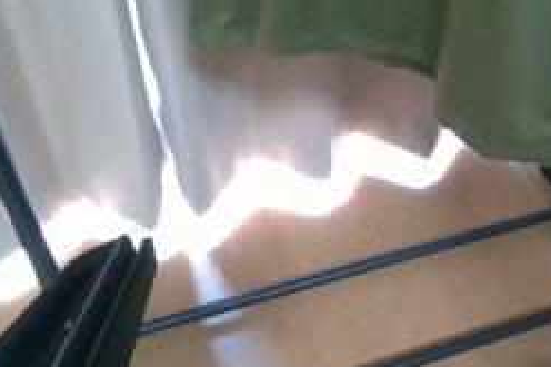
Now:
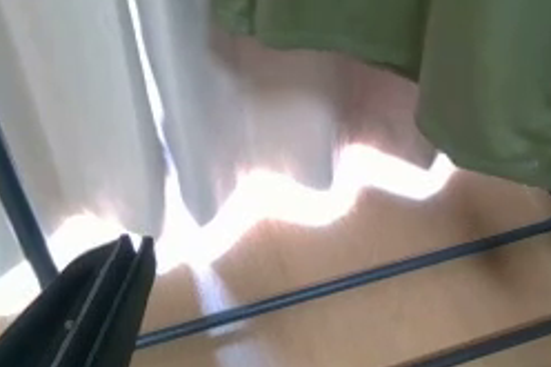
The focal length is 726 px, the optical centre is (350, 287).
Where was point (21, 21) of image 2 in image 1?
[16, 6]
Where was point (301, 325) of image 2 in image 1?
[298, 314]
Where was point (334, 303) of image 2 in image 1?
[332, 292]
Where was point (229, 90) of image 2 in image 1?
[227, 77]
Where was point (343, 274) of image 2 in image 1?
[341, 263]
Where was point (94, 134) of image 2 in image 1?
[90, 121]
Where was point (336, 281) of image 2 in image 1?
[334, 270]
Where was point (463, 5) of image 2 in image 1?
out of view
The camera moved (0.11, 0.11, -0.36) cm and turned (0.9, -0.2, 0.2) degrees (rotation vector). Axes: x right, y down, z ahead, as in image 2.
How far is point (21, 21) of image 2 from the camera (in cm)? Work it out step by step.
Match in image 1: (16, 6)
Lens distortion: small
With the camera's turn undone = (16, 6) rotated by (-0.9, 0.2, -0.2) degrees = (20, 21)
Disparity in x = 20 − 21 = -1 px, too small to triangulate
Estimated depth ≈ 72.9 cm
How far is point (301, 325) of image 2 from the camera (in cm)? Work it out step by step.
Match in image 1: (298, 314)
Lens distortion: small
With the camera's turn undone = (298, 314) rotated by (-0.9, 0.2, -0.2) degrees = (301, 326)
Disparity in y = 326 − 325 = 1 px, too small to triangulate
Estimated depth ≈ 101.6 cm
